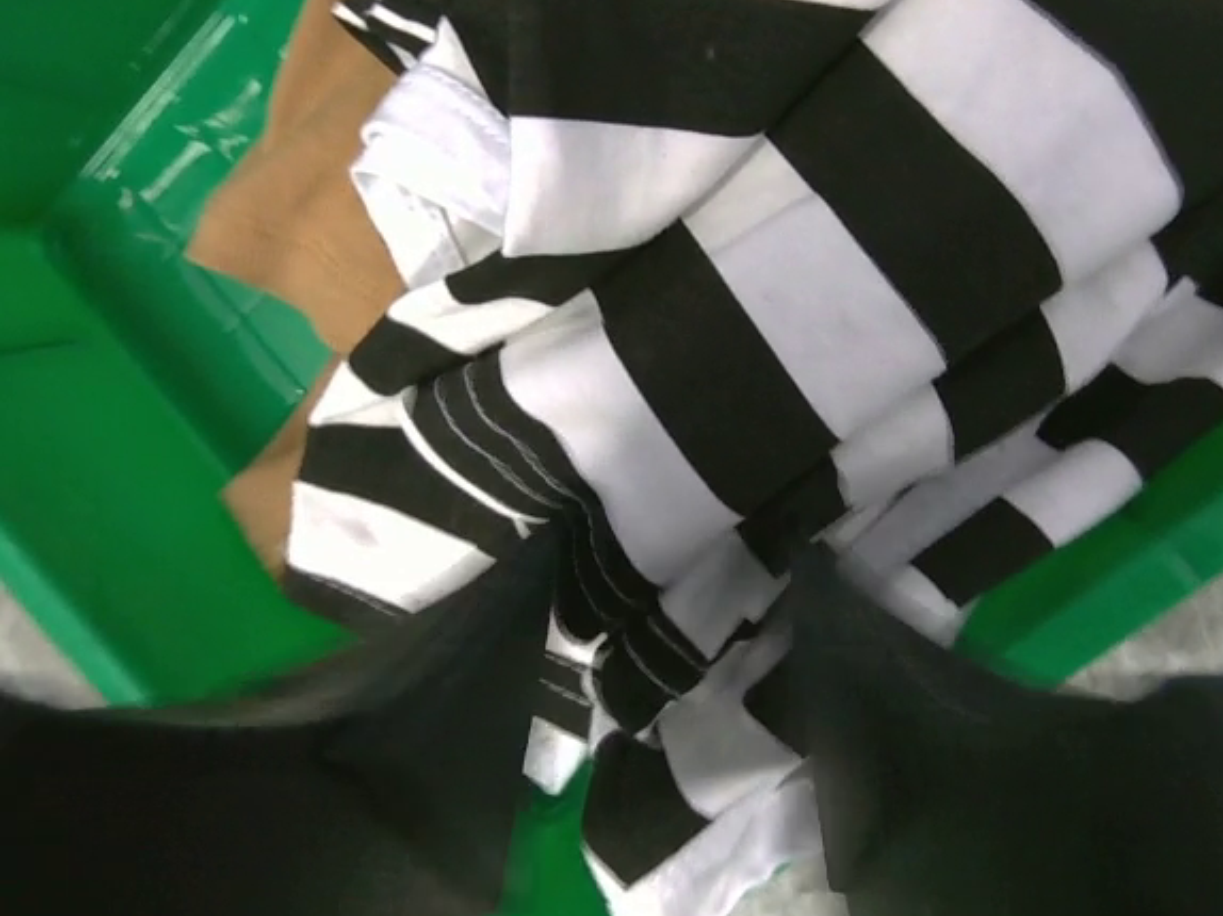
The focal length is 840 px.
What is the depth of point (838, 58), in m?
0.12
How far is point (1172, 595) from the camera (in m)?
0.14
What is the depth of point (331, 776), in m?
0.06
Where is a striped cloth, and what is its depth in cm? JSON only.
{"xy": [898, 235], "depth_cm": 11.7}
